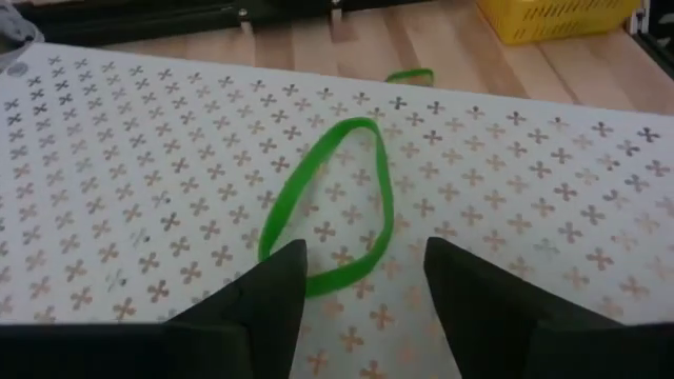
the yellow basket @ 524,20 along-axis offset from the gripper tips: 11.2 inches.
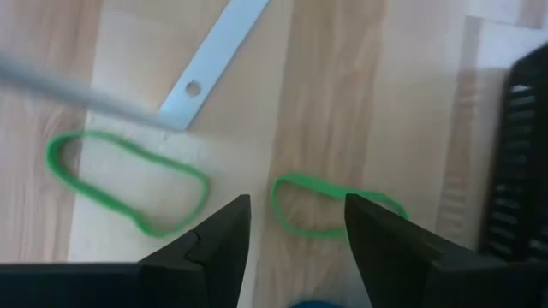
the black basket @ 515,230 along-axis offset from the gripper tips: 0.3 inches.
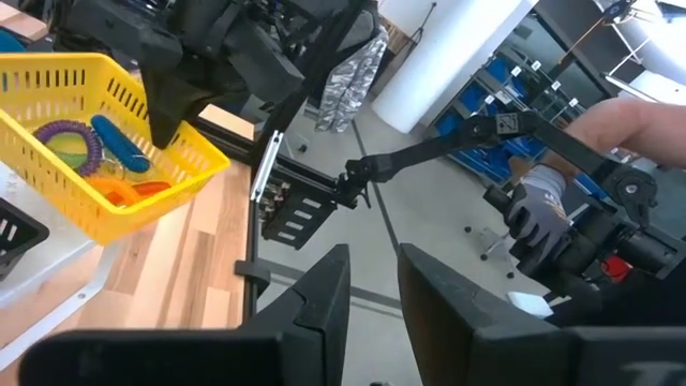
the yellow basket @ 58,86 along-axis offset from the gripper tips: 7.8 inches.
